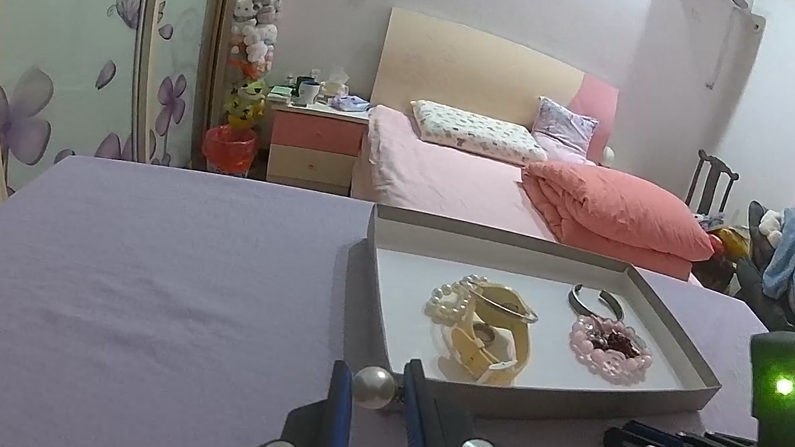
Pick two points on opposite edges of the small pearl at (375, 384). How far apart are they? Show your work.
Physical size ≈ 1.4 cm
Edges: (375, 366), (375, 410)
Apparent size = 410 - 366 = 44 px
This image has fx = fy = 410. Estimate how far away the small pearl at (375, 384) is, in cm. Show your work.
Depth = focal length * physical size / apparent size = 410 * 1.4 / 44 = 13.0 cm
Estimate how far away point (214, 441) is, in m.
0.189
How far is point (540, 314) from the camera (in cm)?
35.7
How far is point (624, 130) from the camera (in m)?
2.226
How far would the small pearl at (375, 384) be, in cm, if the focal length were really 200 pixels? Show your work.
Depth = focal length * physical size / apparent size = 200 * 1.4 / 44 = 6.4 cm
